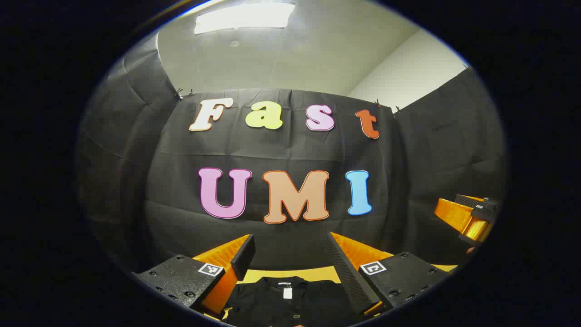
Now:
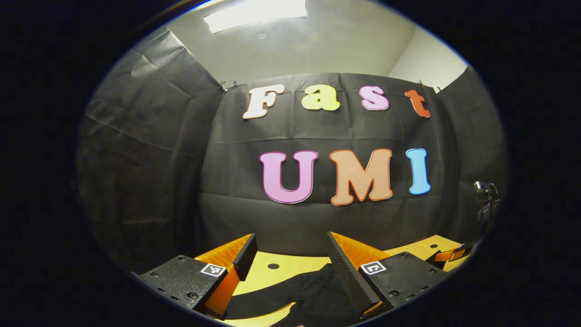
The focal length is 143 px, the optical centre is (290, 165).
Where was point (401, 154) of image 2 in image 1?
[340, 175]
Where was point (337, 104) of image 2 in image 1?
[280, 123]
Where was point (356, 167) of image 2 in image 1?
[289, 188]
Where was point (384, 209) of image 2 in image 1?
[321, 228]
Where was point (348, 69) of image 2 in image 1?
[307, 85]
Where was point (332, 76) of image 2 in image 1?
[283, 92]
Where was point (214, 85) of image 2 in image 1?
[171, 92]
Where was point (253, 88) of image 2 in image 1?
[205, 100]
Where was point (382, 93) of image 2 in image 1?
[329, 113]
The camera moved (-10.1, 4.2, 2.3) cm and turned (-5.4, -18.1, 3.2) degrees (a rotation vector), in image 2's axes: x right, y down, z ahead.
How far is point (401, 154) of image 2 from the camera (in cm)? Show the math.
In image 1: (340, 175)
Lens distortion: too large to triangulate
Depth ≈ 57.8 cm
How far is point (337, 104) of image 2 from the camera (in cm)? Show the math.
In image 1: (280, 123)
Lens distortion: too large to triangulate
Depth ≈ 73.7 cm
